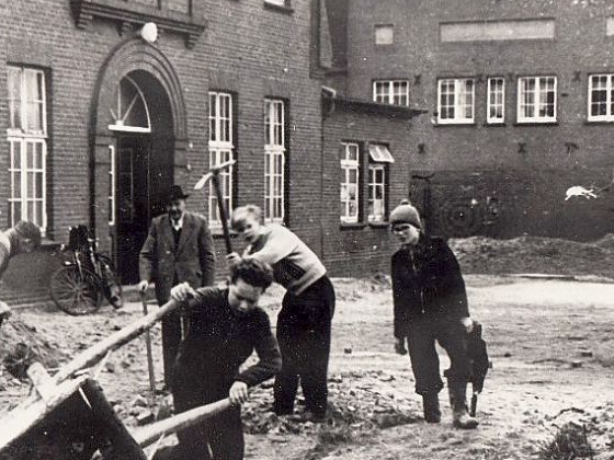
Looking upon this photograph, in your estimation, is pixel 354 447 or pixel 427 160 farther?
pixel 427 160

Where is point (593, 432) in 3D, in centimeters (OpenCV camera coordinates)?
(192, 136, 756)

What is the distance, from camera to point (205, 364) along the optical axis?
20.2ft

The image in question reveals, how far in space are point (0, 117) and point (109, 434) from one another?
320 cm

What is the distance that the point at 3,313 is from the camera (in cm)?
784

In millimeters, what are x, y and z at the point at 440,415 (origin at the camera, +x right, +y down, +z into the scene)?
(1017, 1419, 8593)

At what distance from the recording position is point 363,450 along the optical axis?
7.87 metres

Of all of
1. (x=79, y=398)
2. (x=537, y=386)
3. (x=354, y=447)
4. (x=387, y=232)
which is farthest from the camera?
(x=387, y=232)

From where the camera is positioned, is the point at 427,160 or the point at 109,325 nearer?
the point at 109,325

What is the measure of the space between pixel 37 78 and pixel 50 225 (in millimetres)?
1122

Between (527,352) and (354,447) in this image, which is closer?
(354,447)

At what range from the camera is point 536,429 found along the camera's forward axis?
7.91 metres

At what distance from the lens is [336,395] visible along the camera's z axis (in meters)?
8.98

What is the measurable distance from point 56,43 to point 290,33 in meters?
5.98

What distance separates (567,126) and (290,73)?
12.6 m

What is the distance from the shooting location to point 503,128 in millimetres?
24667

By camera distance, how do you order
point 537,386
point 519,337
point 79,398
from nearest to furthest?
point 79,398
point 537,386
point 519,337

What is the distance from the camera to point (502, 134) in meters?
24.7

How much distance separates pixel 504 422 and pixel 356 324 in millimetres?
3524

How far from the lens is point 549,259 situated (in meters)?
13.6

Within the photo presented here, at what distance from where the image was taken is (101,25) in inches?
380

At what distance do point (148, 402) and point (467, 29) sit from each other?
20.9 metres

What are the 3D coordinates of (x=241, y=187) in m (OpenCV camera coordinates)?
(-0.70, -0.45, 11.99)
